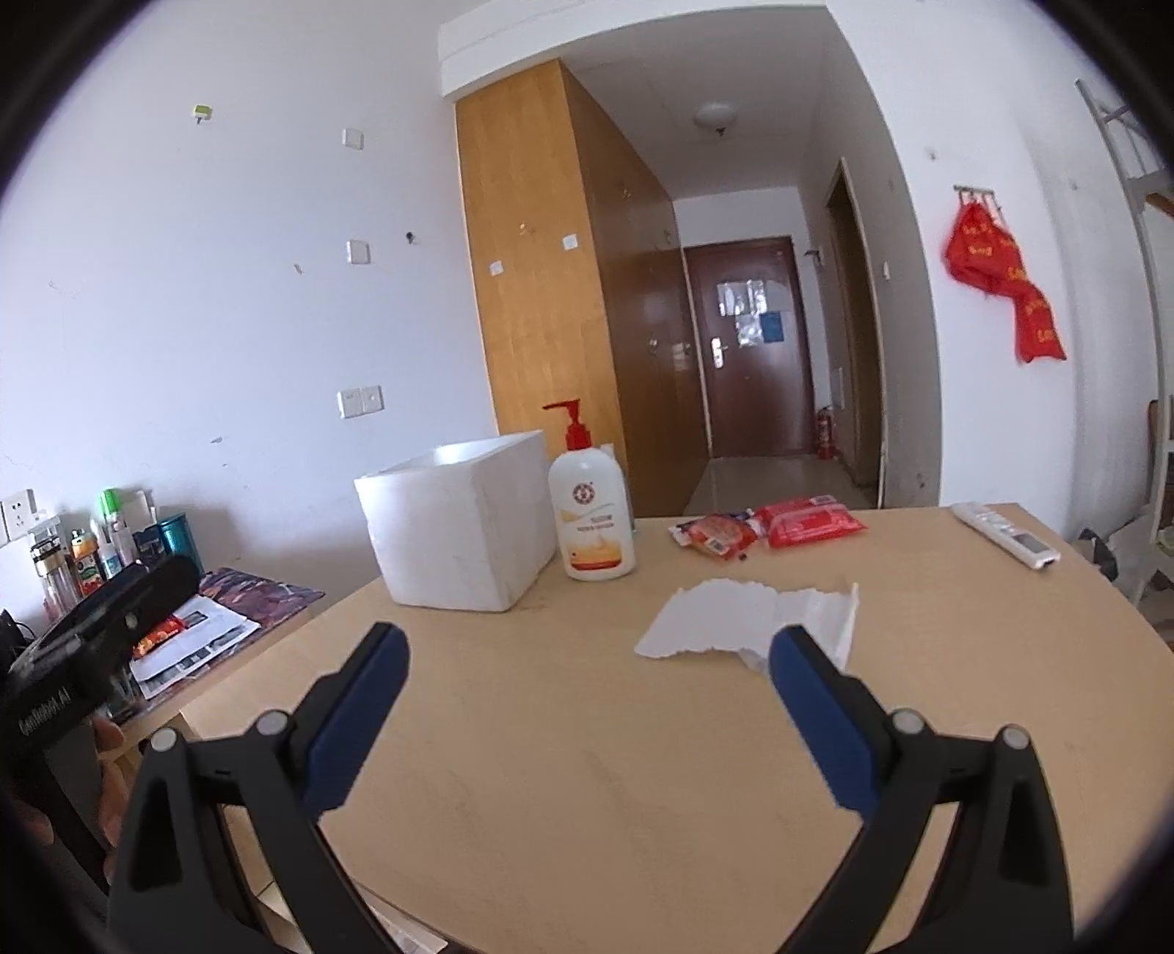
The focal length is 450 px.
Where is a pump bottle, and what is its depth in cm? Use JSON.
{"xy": [591, 514], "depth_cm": 46.5}
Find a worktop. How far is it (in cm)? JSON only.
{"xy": [588, 734], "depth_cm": 26.8}
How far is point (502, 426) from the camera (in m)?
1.972
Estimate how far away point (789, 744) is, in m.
0.222
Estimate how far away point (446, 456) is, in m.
0.589
